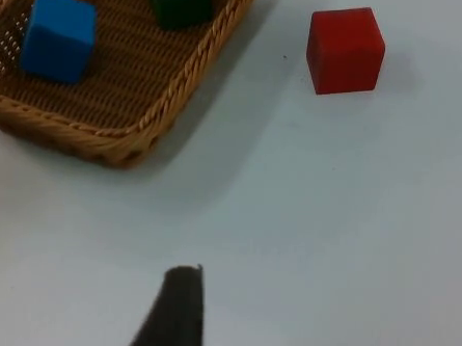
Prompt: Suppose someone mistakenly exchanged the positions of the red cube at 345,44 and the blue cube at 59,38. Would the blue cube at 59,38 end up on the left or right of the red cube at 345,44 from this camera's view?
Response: right

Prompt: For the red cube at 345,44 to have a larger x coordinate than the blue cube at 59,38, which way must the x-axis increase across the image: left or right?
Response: right

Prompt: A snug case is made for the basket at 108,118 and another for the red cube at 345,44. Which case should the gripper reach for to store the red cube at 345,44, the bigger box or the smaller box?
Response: the smaller box

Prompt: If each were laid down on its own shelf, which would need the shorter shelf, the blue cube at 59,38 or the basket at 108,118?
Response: the blue cube

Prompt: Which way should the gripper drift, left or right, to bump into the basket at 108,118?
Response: left

